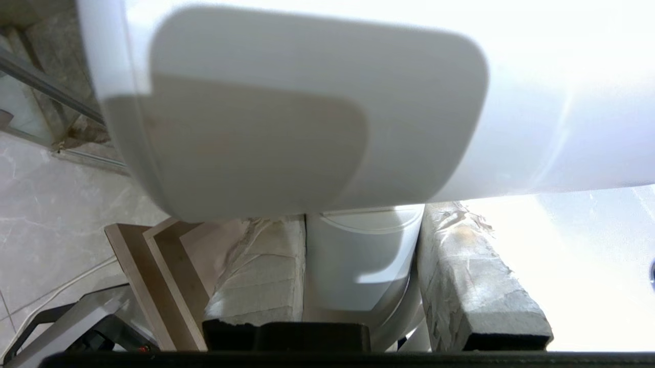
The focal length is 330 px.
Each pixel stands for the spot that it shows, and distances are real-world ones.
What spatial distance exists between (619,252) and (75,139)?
1280 millimetres

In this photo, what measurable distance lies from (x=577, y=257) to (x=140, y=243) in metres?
0.76

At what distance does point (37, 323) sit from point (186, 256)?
393mm

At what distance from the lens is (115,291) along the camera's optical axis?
2.619 feet

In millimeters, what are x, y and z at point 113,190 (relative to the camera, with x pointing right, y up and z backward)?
(-638, -18, -968)

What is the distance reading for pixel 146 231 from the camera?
28.07 inches

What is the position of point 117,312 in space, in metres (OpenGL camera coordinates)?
(-0.510, -0.310, -0.788)

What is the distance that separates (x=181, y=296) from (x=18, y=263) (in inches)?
23.30

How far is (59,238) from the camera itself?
3.056 ft

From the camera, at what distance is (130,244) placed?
2.091 feet

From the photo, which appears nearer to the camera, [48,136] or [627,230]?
[627,230]

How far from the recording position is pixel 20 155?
0.96 meters

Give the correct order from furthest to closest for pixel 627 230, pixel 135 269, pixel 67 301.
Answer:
pixel 67 301 > pixel 135 269 > pixel 627 230

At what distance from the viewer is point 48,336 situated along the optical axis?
2.500 feet

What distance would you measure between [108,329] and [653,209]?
3.507 feet

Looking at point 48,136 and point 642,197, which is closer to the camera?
point 642,197

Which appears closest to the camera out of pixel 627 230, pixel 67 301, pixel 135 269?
pixel 627 230

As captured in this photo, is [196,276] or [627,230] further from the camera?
[196,276]

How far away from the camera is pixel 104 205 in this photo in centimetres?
95.8

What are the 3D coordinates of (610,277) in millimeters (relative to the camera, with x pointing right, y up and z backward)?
(366, -121, -418)

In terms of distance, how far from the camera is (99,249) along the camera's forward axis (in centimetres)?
93.7

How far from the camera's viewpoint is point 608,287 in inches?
16.40

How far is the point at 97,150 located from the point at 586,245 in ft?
3.86
